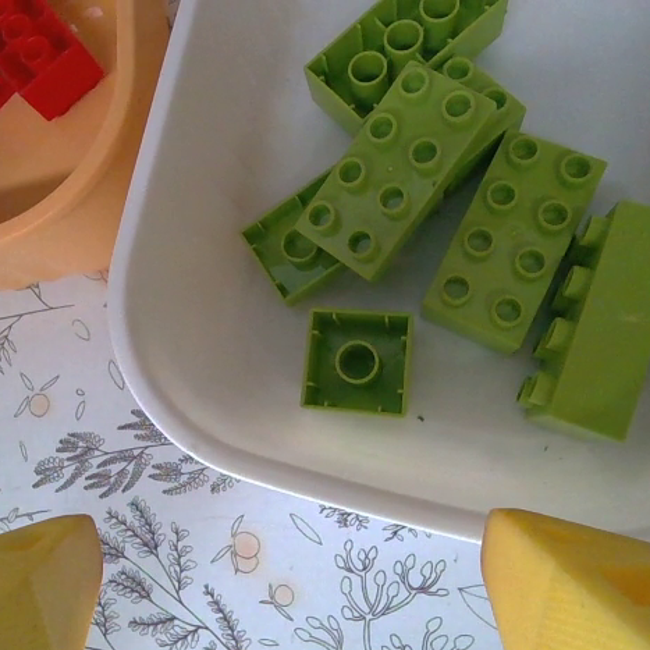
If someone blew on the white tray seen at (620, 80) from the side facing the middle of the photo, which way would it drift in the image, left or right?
right
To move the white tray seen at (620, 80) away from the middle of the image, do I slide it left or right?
right
